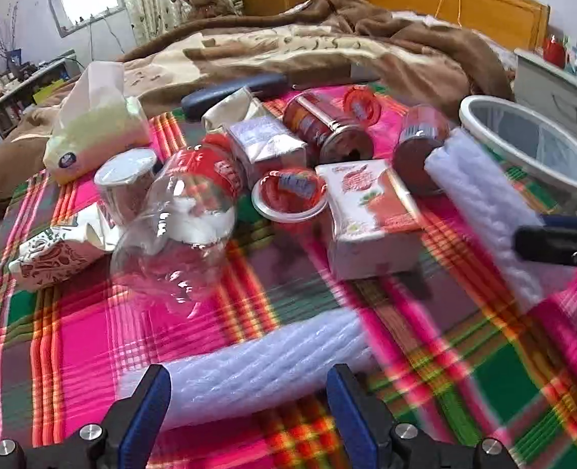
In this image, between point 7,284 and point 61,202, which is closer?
point 7,284

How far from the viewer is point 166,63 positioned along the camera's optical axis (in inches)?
39.45

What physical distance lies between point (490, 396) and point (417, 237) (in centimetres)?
10.5

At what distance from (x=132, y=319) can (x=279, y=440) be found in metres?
0.122

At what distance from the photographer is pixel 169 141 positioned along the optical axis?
35.5 centimetres

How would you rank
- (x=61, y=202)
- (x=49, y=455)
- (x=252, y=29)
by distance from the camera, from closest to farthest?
(x=49, y=455)
(x=61, y=202)
(x=252, y=29)

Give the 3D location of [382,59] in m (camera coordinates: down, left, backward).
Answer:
(-0.475, -0.258, -0.717)

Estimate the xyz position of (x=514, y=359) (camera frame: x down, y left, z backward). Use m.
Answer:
(0.068, -0.145, -0.147)

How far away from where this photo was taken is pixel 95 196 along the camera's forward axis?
0.962ft

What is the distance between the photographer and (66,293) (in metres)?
0.200

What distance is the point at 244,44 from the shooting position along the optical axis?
960 mm

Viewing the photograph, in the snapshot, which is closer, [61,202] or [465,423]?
[465,423]

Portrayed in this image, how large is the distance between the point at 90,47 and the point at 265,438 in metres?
2.755

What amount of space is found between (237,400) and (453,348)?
126mm

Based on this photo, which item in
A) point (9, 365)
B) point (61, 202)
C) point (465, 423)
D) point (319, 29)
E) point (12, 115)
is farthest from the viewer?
point (12, 115)

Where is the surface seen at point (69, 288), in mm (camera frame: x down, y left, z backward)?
(37, 174, -203)

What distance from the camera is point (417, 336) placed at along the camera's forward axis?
0.165 metres

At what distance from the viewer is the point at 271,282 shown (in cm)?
19.8

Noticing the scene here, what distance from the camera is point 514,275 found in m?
0.156

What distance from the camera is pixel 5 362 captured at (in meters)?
0.154

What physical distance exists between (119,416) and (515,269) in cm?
21.2

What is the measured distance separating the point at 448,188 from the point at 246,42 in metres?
1.111

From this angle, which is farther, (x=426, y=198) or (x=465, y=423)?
(x=426, y=198)
